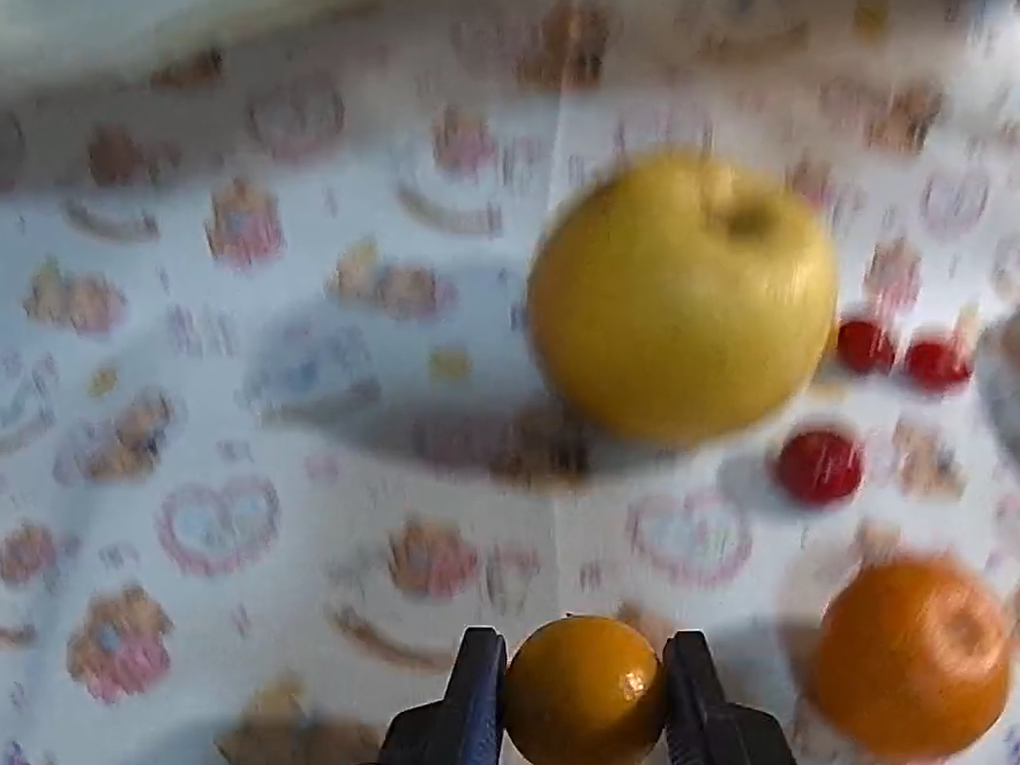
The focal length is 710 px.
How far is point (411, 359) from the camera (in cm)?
22.8
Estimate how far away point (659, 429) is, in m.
0.191
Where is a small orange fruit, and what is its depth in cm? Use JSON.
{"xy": [585, 698], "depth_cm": 10.3}
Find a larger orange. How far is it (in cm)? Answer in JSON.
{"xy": [913, 662], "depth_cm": 13.2}
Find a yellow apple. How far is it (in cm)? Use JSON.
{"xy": [681, 298], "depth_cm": 16.6}
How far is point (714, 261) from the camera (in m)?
0.166
